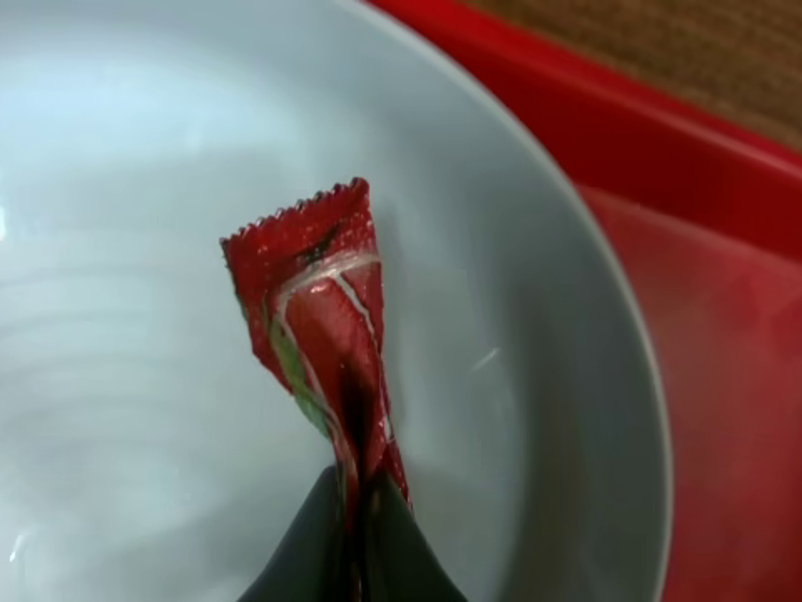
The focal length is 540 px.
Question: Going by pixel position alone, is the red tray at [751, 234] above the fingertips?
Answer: Yes

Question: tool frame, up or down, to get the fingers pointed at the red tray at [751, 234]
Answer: Up

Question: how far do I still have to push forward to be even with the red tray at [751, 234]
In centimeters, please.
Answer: 3.2 cm

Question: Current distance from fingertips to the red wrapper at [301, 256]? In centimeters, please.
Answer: 4.3 cm

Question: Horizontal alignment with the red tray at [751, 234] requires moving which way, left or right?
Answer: Right

